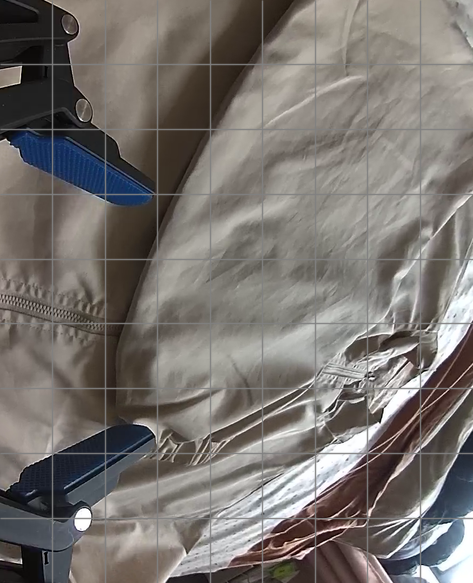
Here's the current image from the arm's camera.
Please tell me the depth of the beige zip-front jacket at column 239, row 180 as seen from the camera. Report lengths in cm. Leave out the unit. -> 17.4
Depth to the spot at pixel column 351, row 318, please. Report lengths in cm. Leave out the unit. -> 26.9
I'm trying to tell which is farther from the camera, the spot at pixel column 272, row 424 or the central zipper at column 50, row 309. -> spot at pixel column 272, row 424
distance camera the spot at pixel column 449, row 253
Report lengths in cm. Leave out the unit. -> 30.1
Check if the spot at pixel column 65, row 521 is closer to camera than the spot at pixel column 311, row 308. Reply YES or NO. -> YES
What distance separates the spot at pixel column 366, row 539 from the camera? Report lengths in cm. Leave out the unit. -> 79.2
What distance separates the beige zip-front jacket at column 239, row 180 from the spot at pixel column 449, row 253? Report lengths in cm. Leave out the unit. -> 25.9
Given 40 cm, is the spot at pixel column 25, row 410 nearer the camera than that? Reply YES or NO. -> YES
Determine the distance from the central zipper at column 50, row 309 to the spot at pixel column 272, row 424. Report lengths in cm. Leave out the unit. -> 24.9
